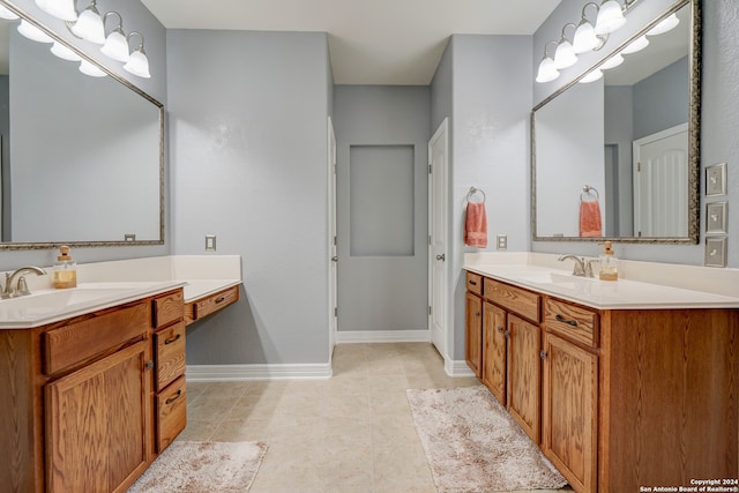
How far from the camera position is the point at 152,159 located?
237cm

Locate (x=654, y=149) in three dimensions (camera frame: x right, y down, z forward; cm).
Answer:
(132, -45, 159)

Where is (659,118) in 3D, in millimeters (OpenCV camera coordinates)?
(1316, -581, 1563)

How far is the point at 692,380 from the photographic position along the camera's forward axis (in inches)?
46.8

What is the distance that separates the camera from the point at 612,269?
174cm

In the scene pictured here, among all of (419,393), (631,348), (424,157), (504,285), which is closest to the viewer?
(631,348)

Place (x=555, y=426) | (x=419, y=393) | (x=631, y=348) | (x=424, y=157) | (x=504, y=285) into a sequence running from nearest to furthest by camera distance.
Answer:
(x=631, y=348) → (x=555, y=426) → (x=504, y=285) → (x=419, y=393) → (x=424, y=157)

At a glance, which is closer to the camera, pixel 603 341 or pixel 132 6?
pixel 603 341

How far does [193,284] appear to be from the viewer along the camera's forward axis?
2.36m

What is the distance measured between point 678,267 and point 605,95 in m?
1.03

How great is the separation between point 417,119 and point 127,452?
331 centimetres

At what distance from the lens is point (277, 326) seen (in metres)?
2.61

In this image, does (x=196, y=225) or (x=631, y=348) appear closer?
(x=631, y=348)

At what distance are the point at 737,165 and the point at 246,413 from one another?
262 cm

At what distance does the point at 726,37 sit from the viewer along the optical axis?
1.30 m

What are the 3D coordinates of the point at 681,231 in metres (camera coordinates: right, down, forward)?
(1.33, -0.06, 1.46)

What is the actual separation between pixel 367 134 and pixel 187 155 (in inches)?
66.1

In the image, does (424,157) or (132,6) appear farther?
(424,157)

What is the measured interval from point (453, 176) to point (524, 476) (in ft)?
6.30

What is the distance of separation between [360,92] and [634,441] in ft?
10.9

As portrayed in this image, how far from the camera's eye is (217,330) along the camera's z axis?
8.51 ft

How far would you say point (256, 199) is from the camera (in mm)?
2570

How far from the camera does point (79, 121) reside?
1.76 meters
